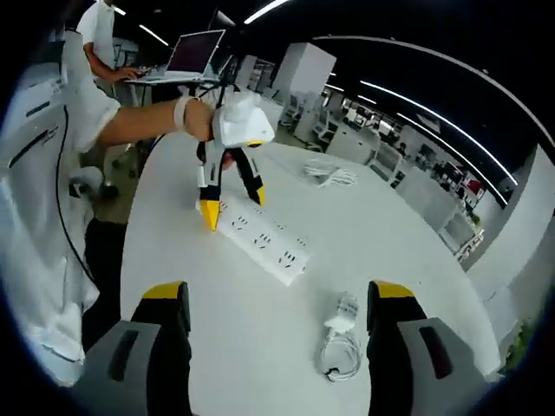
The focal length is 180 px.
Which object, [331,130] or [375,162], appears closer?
[375,162]

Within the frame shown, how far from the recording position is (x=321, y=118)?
3.34 metres

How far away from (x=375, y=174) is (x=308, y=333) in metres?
1.08

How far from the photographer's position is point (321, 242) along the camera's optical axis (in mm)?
356

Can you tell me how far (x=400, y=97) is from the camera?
3.30 meters

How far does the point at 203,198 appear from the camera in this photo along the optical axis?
10.00 inches

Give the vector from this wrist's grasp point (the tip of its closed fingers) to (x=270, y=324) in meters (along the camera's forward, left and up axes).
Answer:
(0.069, 0.021, -0.094)

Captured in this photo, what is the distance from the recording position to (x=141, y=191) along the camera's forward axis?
0.28 metres

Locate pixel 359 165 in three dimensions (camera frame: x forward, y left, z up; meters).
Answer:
(1.033, -0.498, 0.253)

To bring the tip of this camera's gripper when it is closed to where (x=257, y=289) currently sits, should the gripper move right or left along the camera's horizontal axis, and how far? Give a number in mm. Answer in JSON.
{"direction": "left", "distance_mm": 39}

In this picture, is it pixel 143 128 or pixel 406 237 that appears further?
pixel 406 237

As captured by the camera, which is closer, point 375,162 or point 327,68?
point 375,162

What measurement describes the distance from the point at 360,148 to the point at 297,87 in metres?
2.58

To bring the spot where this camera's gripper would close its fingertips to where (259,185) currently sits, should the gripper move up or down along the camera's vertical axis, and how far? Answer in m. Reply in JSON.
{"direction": "up", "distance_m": 0.095}

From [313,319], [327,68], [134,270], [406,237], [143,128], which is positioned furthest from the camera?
[327,68]

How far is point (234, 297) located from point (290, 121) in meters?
4.46

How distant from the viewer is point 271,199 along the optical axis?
0.41 m

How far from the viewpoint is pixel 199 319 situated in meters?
0.17

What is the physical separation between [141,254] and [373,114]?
211.76 inches

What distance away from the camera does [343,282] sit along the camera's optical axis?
0.29 meters

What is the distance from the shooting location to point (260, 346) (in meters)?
0.17

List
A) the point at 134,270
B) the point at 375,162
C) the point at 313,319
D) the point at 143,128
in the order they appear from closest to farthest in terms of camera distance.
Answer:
the point at 134,270
the point at 313,319
the point at 143,128
the point at 375,162

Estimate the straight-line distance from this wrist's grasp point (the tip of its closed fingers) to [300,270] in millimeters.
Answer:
130

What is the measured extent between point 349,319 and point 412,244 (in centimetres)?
47.6

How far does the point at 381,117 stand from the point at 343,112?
110.7cm

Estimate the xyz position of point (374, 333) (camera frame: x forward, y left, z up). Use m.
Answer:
(0.065, -0.047, -0.062)

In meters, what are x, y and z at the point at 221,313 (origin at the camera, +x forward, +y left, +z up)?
(0.188, 0.069, -0.130)
